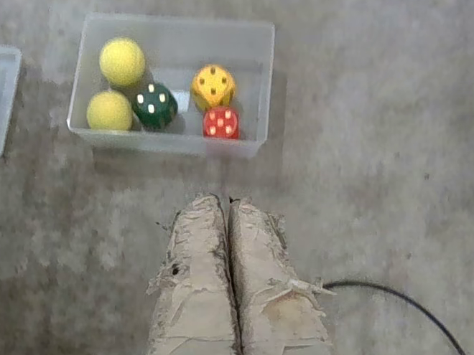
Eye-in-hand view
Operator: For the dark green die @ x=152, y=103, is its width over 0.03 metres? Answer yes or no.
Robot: yes
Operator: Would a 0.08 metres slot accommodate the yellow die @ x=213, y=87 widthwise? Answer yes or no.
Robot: yes
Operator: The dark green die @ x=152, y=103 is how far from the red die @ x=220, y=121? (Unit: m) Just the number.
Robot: 0.096
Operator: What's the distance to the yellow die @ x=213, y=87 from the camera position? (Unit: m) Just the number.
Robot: 0.627
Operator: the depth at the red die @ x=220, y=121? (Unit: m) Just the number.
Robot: 0.616
